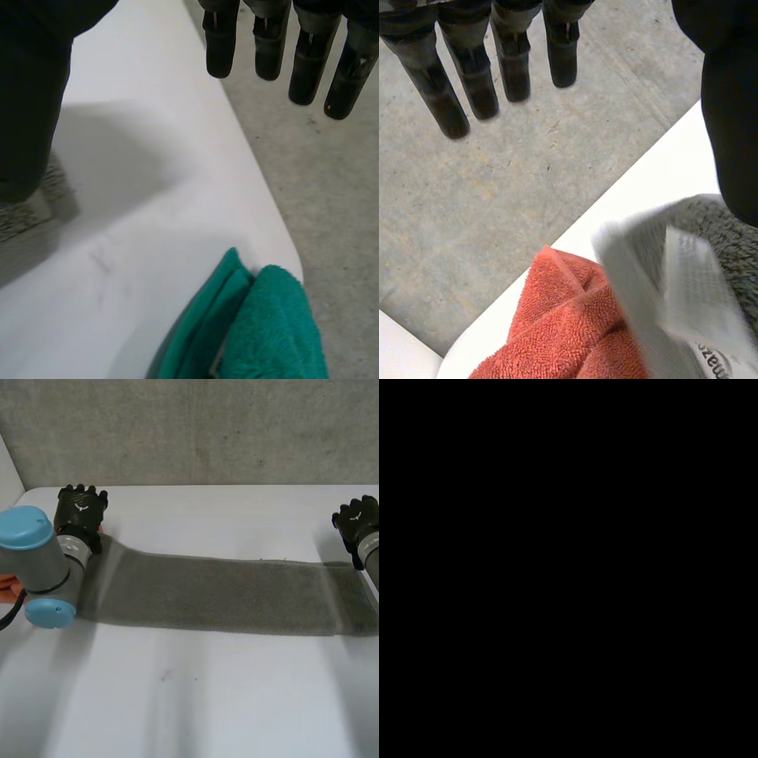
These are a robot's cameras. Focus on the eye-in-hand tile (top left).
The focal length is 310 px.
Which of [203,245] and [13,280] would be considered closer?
[13,280]

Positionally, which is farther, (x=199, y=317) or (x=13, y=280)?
(x=199, y=317)

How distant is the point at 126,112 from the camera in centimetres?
25.9

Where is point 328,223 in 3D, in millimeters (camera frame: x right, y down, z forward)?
(234, 58, 511)

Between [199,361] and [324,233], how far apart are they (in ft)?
1.277

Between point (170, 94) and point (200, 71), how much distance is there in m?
0.139

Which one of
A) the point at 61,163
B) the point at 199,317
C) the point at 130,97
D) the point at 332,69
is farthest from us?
the point at 332,69

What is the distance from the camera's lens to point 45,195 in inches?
6.78

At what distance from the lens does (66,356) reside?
0.151 m

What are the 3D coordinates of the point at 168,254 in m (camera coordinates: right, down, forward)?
(-0.016, 0.049, 0.241)

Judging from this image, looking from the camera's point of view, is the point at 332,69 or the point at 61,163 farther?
the point at 332,69

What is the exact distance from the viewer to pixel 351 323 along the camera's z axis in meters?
0.546

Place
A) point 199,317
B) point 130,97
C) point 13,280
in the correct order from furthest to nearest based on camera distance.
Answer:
1. point 130,97
2. point 199,317
3. point 13,280

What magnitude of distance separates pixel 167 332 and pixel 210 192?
0.161 meters

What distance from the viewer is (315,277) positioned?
1.803 feet

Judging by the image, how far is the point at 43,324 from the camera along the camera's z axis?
0.148 metres

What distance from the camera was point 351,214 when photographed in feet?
1.608

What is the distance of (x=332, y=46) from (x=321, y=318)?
46.9 cm

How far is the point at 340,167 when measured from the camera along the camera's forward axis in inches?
18.75

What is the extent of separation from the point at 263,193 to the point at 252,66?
0.203 metres

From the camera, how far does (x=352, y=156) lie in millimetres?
464

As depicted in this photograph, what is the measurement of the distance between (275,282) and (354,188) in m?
0.292

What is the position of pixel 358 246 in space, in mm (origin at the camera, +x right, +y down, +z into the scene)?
(281, 96, 501)
